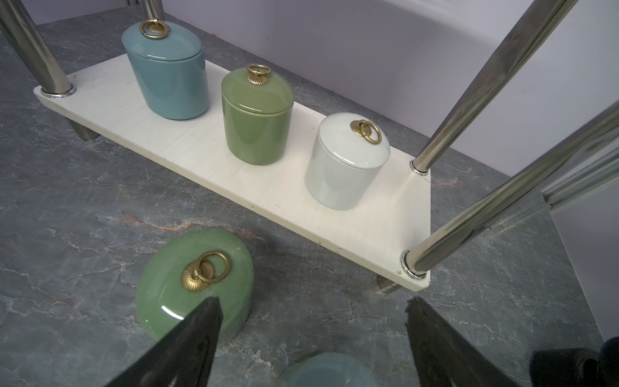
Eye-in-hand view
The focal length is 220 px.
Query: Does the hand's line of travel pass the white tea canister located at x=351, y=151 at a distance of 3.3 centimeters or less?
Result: No.
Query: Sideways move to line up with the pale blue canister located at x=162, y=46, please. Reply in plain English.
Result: Something like 15.5 centimeters left.
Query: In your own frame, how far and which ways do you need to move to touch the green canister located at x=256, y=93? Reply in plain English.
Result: Go 5.6 centimeters left, 7.1 centimeters up and 16.7 centimeters forward.
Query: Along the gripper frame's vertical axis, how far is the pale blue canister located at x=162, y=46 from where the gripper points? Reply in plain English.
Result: In gripper coordinates, the vertical correction needed to align with the pale blue canister located at x=162, y=46 is 11.0 centimeters up.
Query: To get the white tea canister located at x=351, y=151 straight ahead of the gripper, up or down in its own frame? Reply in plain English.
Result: For pointing at the white tea canister located at x=351, y=151, the required vertical shift in gripper coordinates is up.
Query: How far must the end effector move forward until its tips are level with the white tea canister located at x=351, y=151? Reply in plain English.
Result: 13.1 centimeters or so.
